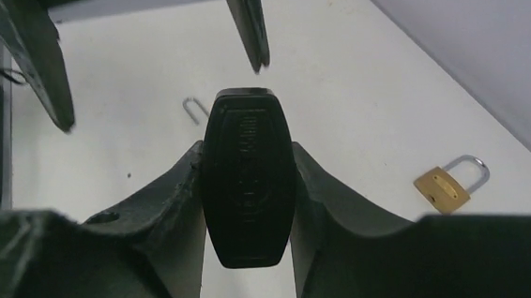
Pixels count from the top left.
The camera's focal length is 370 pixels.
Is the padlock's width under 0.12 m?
yes
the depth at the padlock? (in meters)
about 0.481 m
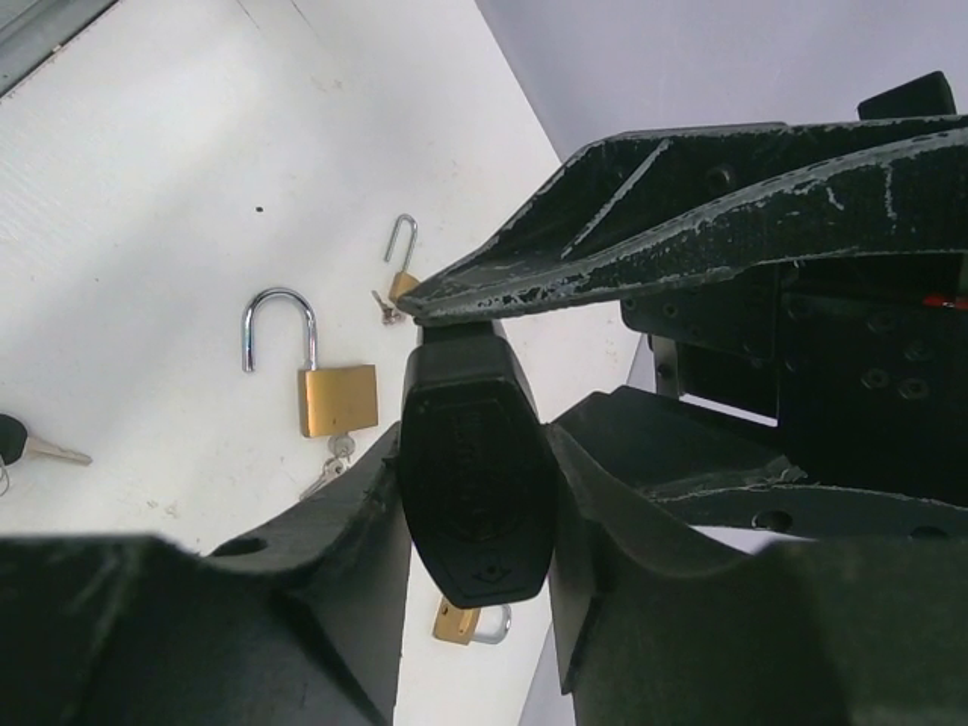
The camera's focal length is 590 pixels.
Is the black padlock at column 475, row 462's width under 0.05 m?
yes
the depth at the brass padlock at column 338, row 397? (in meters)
about 0.449 m
